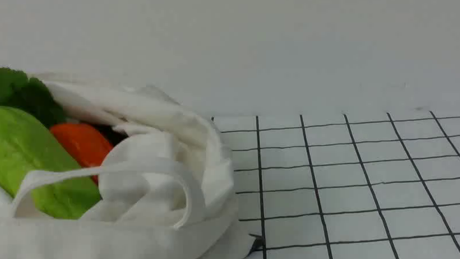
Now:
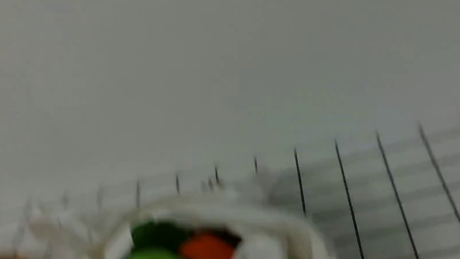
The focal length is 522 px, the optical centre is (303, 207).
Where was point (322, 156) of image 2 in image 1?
[241, 121]
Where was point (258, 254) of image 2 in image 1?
[141, 147]
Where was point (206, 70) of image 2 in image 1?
out of view
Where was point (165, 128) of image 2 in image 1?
[74, 54]
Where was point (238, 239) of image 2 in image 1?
[124, 136]
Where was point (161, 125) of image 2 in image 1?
[70, 50]
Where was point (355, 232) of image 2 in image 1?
[259, 183]
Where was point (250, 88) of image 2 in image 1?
[175, 25]
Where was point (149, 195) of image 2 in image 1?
hidden
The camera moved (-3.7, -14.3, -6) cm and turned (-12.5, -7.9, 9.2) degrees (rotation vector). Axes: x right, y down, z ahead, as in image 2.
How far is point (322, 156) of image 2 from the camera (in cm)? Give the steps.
In image 1: (241, 121)
Lens distortion: small
Without the rotation = (241, 121) rotated by (12.5, 7.9, -9.2) degrees = (289, 5)
Shift in y = 5 − 156 = -151 px
Pixels from centre = 5 − 207 = -202 px
Depth = (focal length × move down − pixels from centre × move ahead) ÷ shift = (522 × (-14.3) − (-202) × (-6)) ÷ (-151) = (-7464.6 − 1212) ÷ (-151) = -8676.6 ÷ (-151) = 57.5 cm
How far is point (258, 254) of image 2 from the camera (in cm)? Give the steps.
In image 1: (141, 147)
Lens distortion: small
Without the rotation = (141, 147) rotated by (12.5, 7.9, -9.2) degrees = (195, 53)
Shift in y = 53 − 254 = -201 px
Pixels from centre = 53 − 207 = -154 px
Depth = (focal length × move down − pixels from centre × move ahead) ÷ shift = (522 × (-14.3) − (-154) × (-6)) ÷ (-201) = (-7464.6 − 924) ÷ (-201) = -8388.6 ÷ (-201) = 41.7 cm
